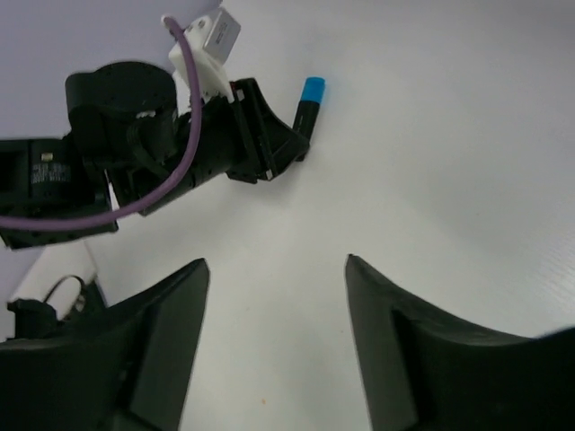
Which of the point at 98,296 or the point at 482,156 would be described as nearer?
the point at 482,156

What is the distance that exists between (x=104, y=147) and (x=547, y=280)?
1.117ft

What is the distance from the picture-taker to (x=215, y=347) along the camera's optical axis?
1.385 feet

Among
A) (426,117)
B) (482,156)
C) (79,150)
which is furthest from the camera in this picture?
(426,117)

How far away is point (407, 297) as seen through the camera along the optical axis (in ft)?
0.319

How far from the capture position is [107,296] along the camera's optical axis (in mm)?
565

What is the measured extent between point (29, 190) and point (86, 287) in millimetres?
411

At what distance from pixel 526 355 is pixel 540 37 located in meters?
0.381

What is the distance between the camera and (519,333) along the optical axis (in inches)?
10.58

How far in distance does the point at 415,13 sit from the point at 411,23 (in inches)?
0.52

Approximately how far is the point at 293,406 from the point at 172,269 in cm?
25.0

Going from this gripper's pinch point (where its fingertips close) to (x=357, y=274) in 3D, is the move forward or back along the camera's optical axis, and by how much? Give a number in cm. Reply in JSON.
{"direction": "back", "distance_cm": 2.2}

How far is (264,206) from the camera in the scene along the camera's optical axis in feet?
1.432

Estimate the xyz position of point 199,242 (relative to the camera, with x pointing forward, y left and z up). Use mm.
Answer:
(483, 123, -34)

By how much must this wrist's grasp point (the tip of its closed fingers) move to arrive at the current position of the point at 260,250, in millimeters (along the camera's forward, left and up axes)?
(274, 29, -19)

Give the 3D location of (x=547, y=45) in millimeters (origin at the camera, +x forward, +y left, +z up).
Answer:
(310, -228, 152)

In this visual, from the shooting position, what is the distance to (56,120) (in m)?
0.583

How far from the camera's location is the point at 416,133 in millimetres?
355

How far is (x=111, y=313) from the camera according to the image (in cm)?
8.8

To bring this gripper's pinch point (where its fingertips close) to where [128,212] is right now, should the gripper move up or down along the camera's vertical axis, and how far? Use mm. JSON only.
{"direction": "up", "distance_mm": 24}

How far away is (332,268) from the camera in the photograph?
1.202ft

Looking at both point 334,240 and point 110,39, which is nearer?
point 334,240

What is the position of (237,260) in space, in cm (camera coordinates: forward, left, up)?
(43.8, 6.4, -5.3)

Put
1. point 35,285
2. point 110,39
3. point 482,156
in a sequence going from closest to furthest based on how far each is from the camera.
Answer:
point 482,156
point 110,39
point 35,285

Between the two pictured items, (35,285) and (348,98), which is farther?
(35,285)

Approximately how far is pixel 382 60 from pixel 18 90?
529 millimetres

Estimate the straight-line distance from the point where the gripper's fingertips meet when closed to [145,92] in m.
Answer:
0.157
